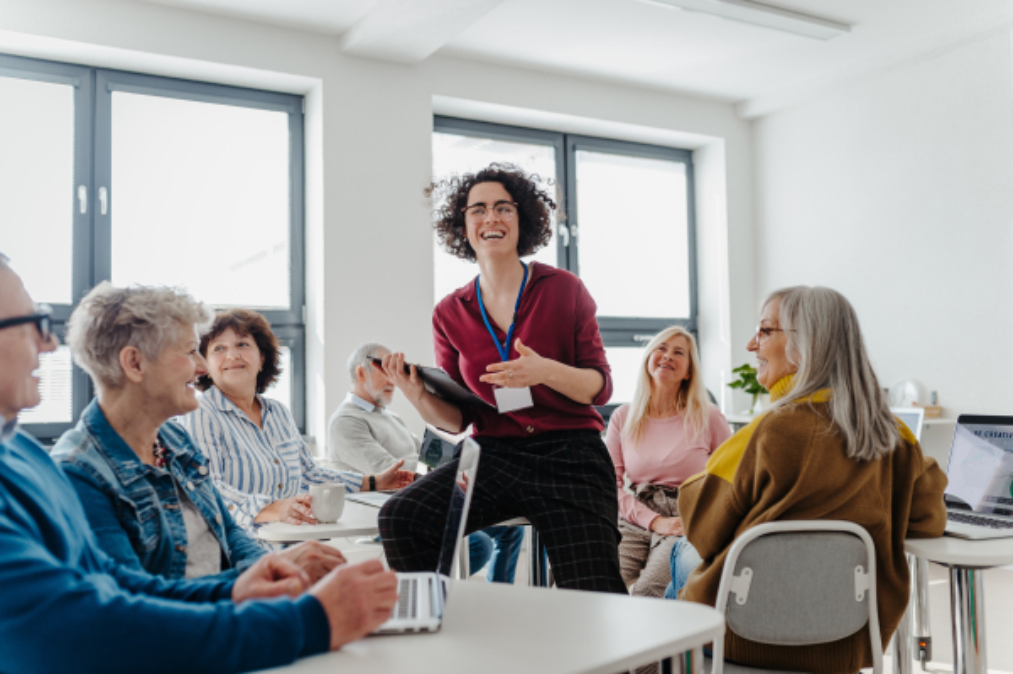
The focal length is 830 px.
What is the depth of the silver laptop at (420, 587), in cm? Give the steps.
Edge pixels: (474, 440), (401, 633)
Real size ≈ 31.5 cm
Size in the image = √((474 − 401)² + (633 − 440)²) = 206 px
Depth = focal length × real size ÷ size in the image = 830 × 31.5 ÷ 206 = 126.9 cm
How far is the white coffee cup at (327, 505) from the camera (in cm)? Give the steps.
Edge pixels: (327, 483), (327, 523)
Real size ≈ 10.1 cm
Size in the image = 523 − 483 = 40 px
Depth = focal length × real size ÷ size in the image = 830 × 10.1 ÷ 40 = 209.6 cm
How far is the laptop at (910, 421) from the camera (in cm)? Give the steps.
Edge pixels: (891, 407), (920, 440)
Real size ≈ 22.6 cm
Size in the image = √((920 − 891)² + (440 − 407)²) = 44 px
Depth = focal length × real size ÷ size in the image = 830 × 22.6 ÷ 44 = 426.3 cm
